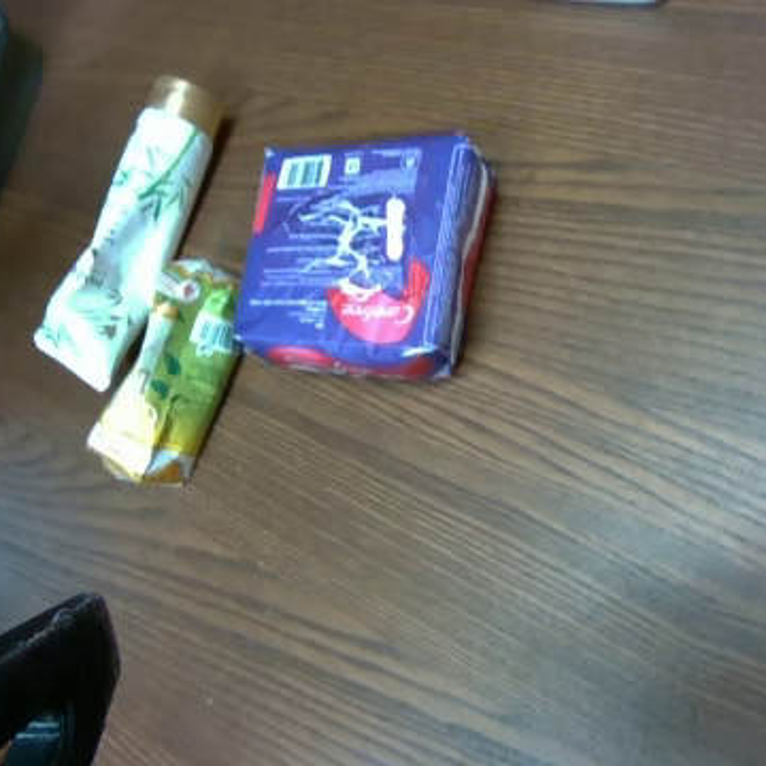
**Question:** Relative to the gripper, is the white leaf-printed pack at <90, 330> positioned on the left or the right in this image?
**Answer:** left

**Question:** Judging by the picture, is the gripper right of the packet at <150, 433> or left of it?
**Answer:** right

